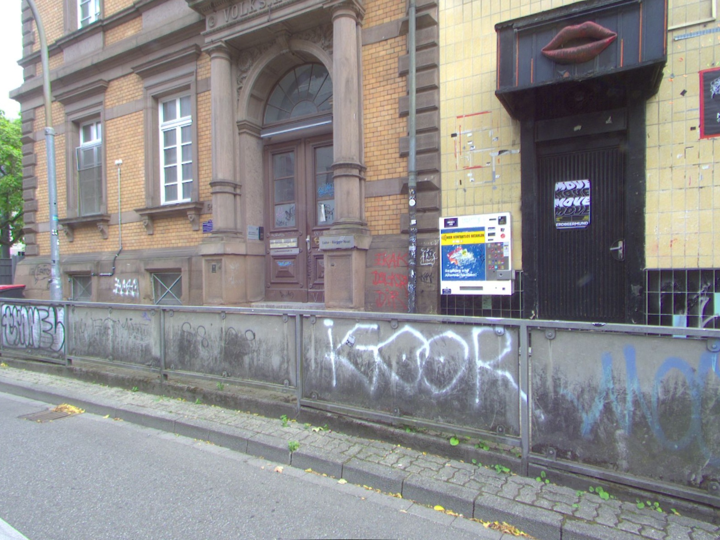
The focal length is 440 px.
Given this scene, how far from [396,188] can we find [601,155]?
2.77 m

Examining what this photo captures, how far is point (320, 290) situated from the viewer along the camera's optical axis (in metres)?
8.15

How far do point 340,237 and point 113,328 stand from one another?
3.34 meters

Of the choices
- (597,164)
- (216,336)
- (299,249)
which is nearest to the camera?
(216,336)

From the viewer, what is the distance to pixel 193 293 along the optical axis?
860cm

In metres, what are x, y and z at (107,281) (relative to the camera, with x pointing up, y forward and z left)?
(-0.24, 9.88, 5.77)

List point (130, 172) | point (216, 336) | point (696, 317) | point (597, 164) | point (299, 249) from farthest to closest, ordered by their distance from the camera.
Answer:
point (130, 172)
point (299, 249)
point (597, 164)
point (696, 317)
point (216, 336)

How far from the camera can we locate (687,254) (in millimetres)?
5317

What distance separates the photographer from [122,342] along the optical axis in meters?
5.61

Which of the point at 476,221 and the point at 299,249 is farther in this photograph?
the point at 299,249

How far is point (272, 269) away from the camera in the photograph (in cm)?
863

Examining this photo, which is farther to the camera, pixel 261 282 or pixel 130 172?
pixel 130 172

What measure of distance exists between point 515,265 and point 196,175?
6.36m

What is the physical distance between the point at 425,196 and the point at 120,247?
7.29 metres

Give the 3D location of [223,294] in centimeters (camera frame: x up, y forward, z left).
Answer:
(-42, 790, 247)

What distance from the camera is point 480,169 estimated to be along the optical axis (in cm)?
636

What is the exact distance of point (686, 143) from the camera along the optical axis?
17.4ft

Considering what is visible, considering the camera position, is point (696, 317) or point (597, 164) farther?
point (597, 164)

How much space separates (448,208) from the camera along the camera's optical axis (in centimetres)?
655

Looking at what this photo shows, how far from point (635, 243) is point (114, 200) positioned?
10218 mm

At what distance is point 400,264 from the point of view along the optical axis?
6.69 meters

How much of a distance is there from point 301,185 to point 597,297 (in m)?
5.23

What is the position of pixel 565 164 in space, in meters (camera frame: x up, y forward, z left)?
(1.35, 6.03, -2.74)
